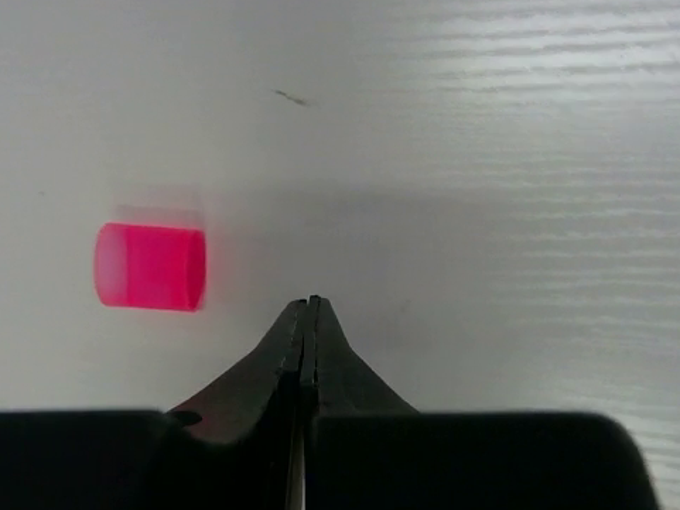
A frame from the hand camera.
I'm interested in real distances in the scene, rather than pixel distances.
The vector from the spot at pixel x=359, y=191 to the spot at pixel x=74, y=294 has a length of 10.2 centimetres.
Looking at the spot at pixel x=365, y=355 and the spot at pixel x=17, y=502, the camera sits closer to the spot at pixel x=17, y=502.
Looking through the camera, the spot at pixel x=359, y=191 is about 16.0 centimetres away.
A straight line from the spot at pixel x=365, y=355 to the spot at pixel x=667, y=57 would be 11.3 centimetres long.
The distance from the camera to the spot at pixel x=474, y=173 is 15.3 centimetres.
The spot at pixel x=290, y=157 and the spot at pixel x=17, y=502 are 13.8 centimetres apart.
